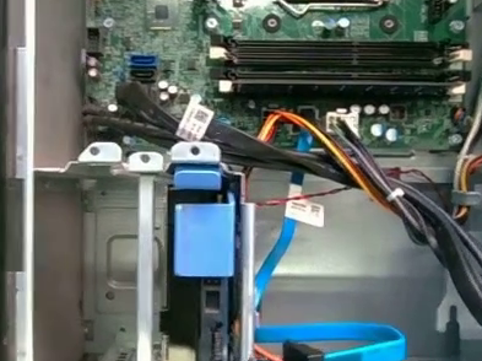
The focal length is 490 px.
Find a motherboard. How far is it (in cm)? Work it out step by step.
Position in the image: (321, 9)
Edges: (87, 25), (466, 25)
Apparent size = 466 − 87 = 379 px
Actual size ≈ 24.2 cm
Distance from the camera = focal length × actual size ÷ apparent size = 490 × 24.2 ÷ 379 = 31.3 cm
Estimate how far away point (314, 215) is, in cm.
27.4
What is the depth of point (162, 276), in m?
0.181
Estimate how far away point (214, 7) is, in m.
0.311
